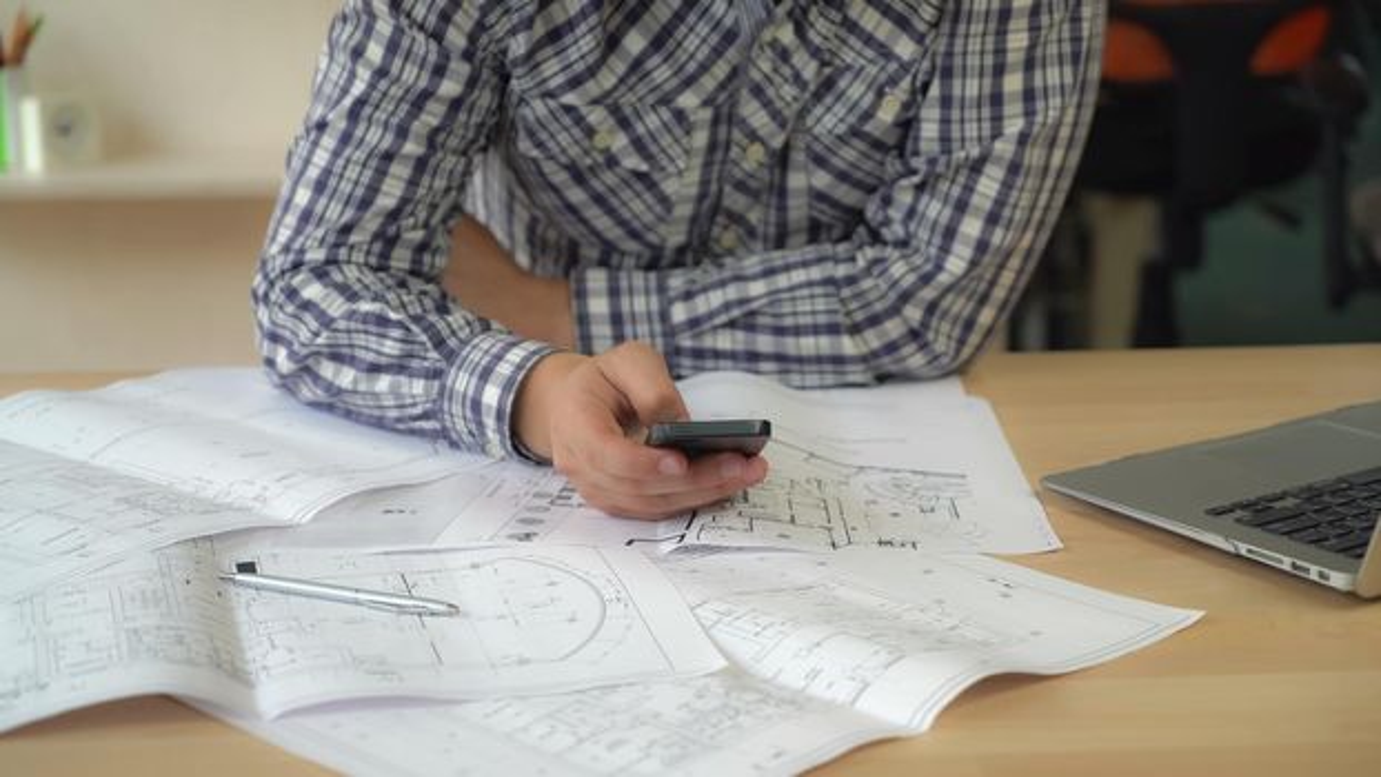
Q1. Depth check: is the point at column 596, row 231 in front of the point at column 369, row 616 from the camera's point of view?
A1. No.

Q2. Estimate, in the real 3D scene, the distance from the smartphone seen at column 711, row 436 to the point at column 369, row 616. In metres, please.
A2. 0.23

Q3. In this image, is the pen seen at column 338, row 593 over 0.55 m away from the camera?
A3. Yes.

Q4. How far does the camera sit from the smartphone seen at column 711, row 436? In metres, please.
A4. 1.41

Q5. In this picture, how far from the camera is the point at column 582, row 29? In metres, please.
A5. 1.81

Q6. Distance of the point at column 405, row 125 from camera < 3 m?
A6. Yes.

